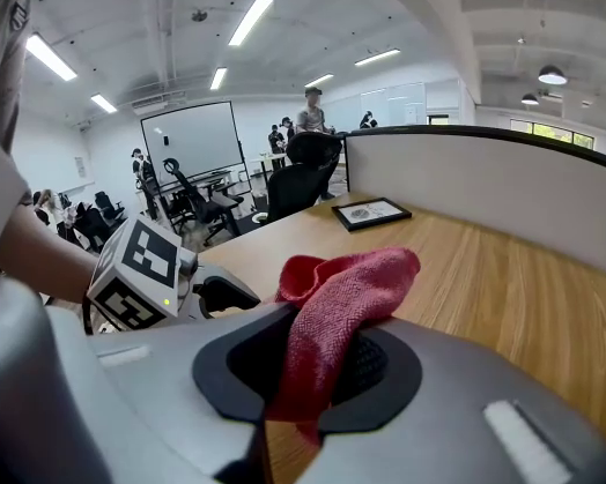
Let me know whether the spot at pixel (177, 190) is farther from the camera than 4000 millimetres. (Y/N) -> N.
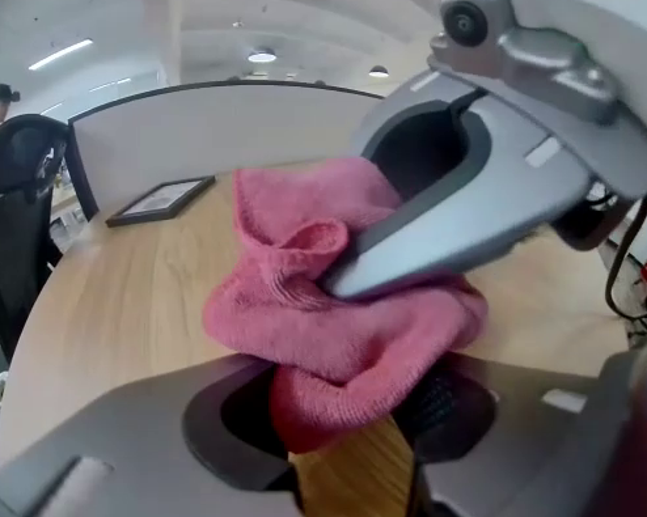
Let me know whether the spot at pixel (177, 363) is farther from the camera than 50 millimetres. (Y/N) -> Y.
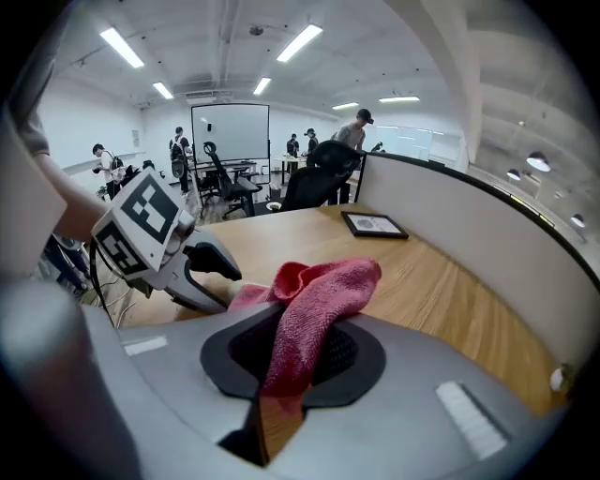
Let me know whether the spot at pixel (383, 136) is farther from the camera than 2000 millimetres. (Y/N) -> Y.
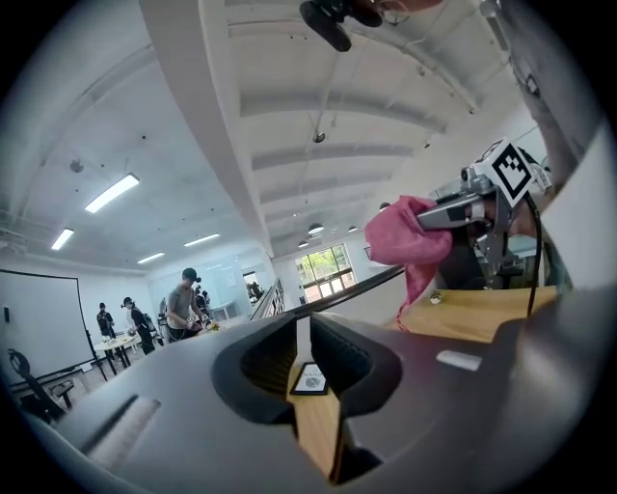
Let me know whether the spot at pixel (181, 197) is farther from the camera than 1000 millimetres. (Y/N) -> Y.
